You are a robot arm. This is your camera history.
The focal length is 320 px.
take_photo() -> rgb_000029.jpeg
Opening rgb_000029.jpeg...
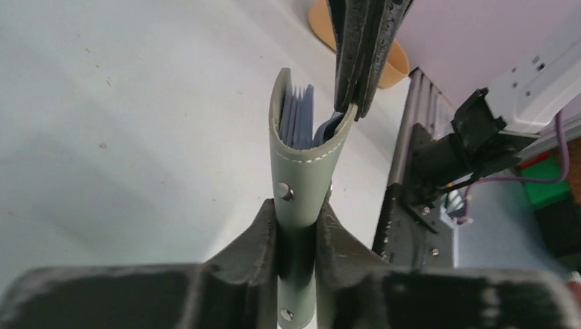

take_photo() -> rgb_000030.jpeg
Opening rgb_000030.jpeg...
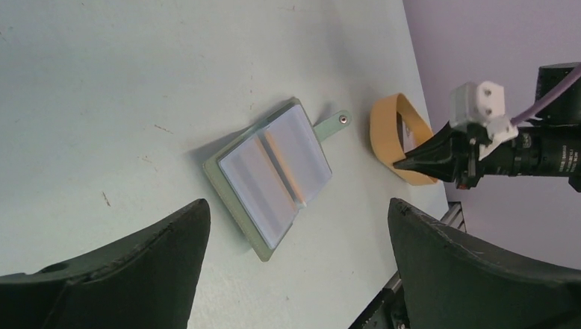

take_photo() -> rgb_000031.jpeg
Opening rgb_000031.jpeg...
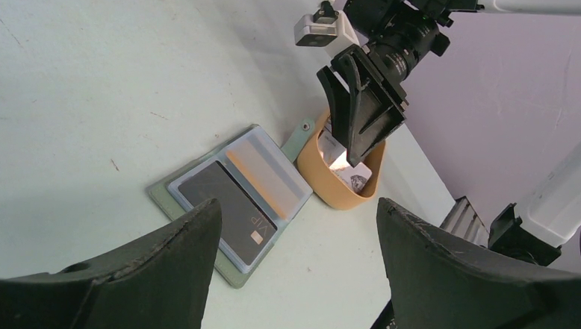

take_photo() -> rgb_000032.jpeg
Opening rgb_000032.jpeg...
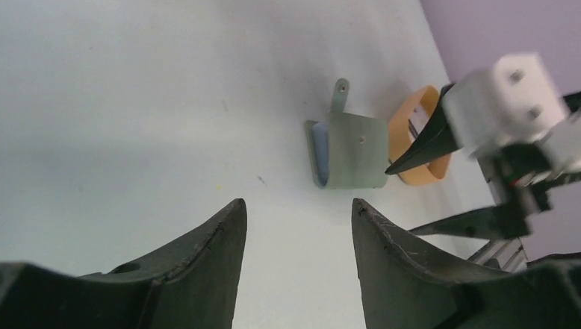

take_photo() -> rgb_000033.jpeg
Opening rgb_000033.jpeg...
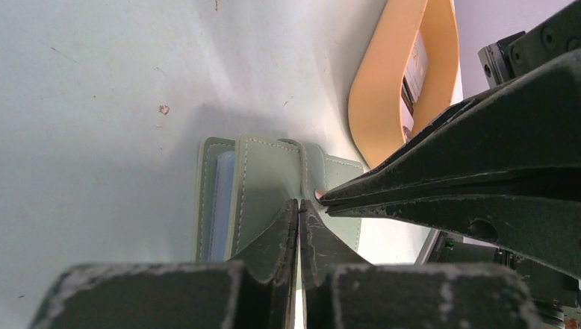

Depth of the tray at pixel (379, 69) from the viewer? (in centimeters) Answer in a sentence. It's roughly 22.1cm from the lens.
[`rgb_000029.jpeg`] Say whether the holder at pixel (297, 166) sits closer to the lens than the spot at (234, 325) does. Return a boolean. false
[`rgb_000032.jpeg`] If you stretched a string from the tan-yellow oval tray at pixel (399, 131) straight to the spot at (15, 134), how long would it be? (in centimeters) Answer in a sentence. It comes to 37.0cm.
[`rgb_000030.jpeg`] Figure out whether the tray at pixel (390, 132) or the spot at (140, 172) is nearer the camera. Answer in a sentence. The closer one is the spot at (140, 172).
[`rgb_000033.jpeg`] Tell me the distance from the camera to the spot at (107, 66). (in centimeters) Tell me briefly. Estimated at 11.3cm.
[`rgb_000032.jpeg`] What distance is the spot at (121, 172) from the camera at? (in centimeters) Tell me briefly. Estimated at 20.7cm.
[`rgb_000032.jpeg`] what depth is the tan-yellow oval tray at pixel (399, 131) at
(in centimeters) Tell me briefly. 40.7cm, roughly.
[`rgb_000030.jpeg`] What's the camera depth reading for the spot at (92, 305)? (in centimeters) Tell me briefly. Close to 6.6cm.
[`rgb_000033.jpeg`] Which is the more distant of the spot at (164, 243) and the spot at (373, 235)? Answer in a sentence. It's the spot at (373, 235).
